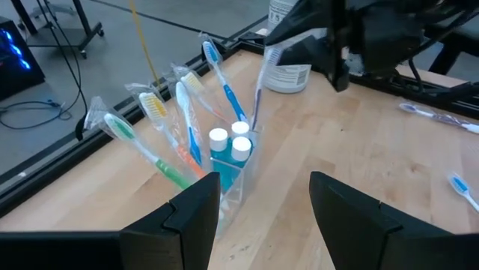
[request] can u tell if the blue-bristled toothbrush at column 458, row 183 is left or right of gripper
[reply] Right.
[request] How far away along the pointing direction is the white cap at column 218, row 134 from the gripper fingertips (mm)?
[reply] 176 mm.
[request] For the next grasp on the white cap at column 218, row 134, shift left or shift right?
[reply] Left.
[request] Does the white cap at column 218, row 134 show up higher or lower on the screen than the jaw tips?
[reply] Higher.
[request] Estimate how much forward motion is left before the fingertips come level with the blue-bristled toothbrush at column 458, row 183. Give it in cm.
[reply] 22.5 cm.
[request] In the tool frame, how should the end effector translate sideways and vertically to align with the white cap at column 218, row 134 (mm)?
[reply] Left: 38 mm / down: 40 mm.
